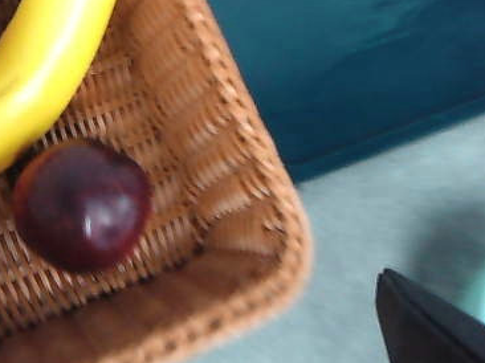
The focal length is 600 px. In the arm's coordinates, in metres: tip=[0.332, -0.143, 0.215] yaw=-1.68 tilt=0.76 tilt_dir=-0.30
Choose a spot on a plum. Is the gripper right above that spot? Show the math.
Plum: pixel (81, 204)
Going straight down, the gripper lands at: (132, 338)
Error right in the image ~ -0.023 m
Error up in the image ~ 0.051 m
Image right, in the arm's axes = (cos(yaw), sin(yaw)) = (cos(-1.68), sin(-1.68)) = (-0.109, -0.994)
Image up, in the arm's axes = (-sin(yaw), cos(yaw)) = (0.994, -0.109)
Move = error right * image right + error up * image up = -0.023 * (-0.109, -0.994) + 0.051 * (0.994, -0.109) = (0.053, 0.017) m
New position = tip + move = (0.332, -0.143) + (0.053, 0.017) = (0.385, -0.126) m
Distance to move = sqrt(0.053**2 + 0.017**2) = 0.056 m
Lined up (within 0.02 m)? 0.056 >= 0.02, so no
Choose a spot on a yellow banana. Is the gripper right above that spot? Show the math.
Yellow banana: pixel (5, 65)
Going straight down, the gripper lands at: (132, 338)
Error right in the image ~ -0.061 m
Error up in the image ~ 0.120 m
Image right, in the arm's axes = (cos(yaw), sin(yaw)) = (cos(-1.68), sin(-1.68)) = (-0.109, -0.994)
Image up, in the arm's axes = (-sin(yaw), cos(yaw)) = (0.994, -0.109)
Move = error right * image right + error up * image up = -0.061 * (-0.109, -0.994) + 0.120 * (0.994, -0.109) = (0.126, 0.048) m
New position = tip + move = (0.332, -0.143) + (0.126, 0.048) = (0.458, -0.095) m
Distance to move = sqrt(0.126**2 + 0.048**2) = 0.135 m
Lined up (within 0.02 m)? 0.135 >= 0.02, so no
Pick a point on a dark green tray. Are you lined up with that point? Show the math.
Dark green tray: pixel (388, 25)
Going straight down, the gripper lands at: (132, 338)
Error right in the image ~ 0.165 m
Error up in the image ~ 0.198 m
Image right, in the arm's axes = (cos(yaw), sin(yaw)) = (cos(-1.68), sin(-1.68)) = (-0.109, -0.994)
Image up, in the arm's axes = (-sin(yaw), cos(yaw)) = (0.994, -0.109)
Move = error right * image right + error up * image up = 0.165 * (-0.109, -0.994) + 0.198 * (0.994, -0.109) = (0.179, -0.186) m
New position = tip + move = (0.332, -0.143) + (0.179, -0.186) = (0.511, -0.329) m
Distance to move = sqrt(0.179**2 + (-0.186)**2) = 0.258 m
Lined up (within 0.02 m)? 0.258 >= 0.02, so no
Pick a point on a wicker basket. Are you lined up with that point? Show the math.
Wicker basket: pixel (210, 159)
Going straight down, the gripper lands at: (132, 338)
Error right in the image ~ 0.039 m
Error up in the image ~ 0.087 m
Image right, in the arm's axes = (cos(yaw), sin(yaw)) = (cos(-1.68), sin(-1.68)) = (-0.109, -0.994)
Image up, in the arm's axes = (-sin(yaw), cos(yaw)) = (0.994, -0.109)
Move = error right * image right + error up * image up = 0.039 * (-0.109, -0.994) + 0.087 * (0.994, -0.109) = (0.082, -0.048) m
New position = tip + move = (0.332, -0.143) + (0.082, -0.048) = (0.414, -0.191) m
Distance to move = sqrt(0.082**2 + (-0.048)**2) = 0.095 m
Lined up (within 0.02 m)? 0.095 >= 0.02, so no
